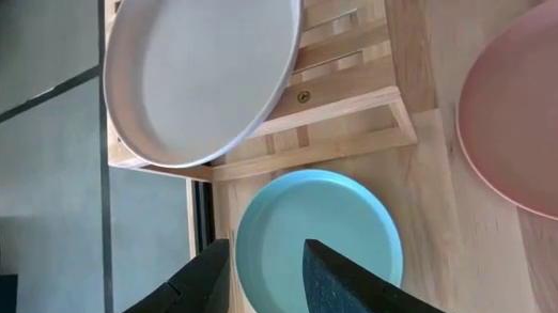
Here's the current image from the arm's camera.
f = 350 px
[request] In a left-right mirrored copy of this photo, which side shows the pink plate seen at <518, 106>, left or right?
[reply] left
[request] For someone looking through this camera's viewfinder, is the pink plate seen at <518, 106> on their left or right?
[reply] right
